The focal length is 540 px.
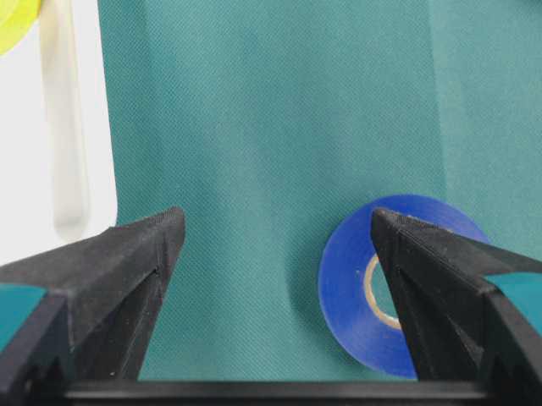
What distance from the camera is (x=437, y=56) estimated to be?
243 millimetres

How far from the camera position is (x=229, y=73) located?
245 millimetres

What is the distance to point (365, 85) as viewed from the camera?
243 millimetres

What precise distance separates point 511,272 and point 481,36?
176 mm

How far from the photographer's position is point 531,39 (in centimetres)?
24.3

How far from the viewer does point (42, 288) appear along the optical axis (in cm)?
9.7

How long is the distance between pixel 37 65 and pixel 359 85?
14.5cm

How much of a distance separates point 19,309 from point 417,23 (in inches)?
8.45

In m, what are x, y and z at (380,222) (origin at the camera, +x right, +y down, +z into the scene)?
(0.034, 0.006, 0.155)

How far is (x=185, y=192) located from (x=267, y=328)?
69 mm

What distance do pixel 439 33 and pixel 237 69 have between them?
0.094m

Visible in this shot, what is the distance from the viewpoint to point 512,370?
0.085 metres

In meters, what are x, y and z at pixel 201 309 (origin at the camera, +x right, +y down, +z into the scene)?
(-0.026, 0.047, 0.232)

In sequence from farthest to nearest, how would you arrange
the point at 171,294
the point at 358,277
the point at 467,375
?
the point at 171,294 → the point at 358,277 → the point at 467,375

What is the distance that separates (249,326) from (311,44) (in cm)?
13.0

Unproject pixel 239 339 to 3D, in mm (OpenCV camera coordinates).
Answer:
(-10, 60, 230)

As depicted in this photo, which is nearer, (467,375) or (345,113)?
(467,375)

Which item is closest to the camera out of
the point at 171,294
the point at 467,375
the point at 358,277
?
the point at 467,375

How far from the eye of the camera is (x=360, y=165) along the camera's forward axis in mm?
239

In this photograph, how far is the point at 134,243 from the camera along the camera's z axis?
0.127m

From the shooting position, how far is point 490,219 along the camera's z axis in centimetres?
23.3

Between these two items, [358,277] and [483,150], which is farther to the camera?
[483,150]

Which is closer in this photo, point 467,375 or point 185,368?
point 467,375
